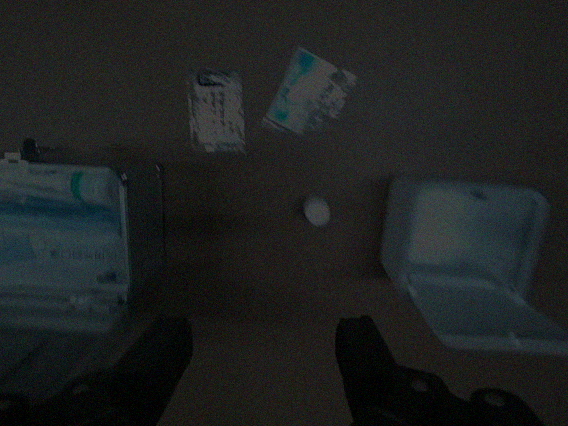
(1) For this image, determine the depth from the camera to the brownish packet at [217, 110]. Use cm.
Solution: 48.2 centimeters
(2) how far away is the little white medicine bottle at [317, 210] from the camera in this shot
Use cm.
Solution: 45.5 centimeters
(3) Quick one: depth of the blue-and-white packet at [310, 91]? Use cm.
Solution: 47.4 centimeters
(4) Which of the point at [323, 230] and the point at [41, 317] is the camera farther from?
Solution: the point at [323, 230]
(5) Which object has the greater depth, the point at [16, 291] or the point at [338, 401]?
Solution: the point at [338, 401]
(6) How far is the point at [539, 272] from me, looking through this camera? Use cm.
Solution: 53.2 centimeters
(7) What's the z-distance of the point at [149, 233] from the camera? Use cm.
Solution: 47.2 centimeters
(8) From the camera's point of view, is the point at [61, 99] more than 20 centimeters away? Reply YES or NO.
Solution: YES
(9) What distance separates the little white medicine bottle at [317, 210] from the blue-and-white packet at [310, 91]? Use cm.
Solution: 16.6 centimeters
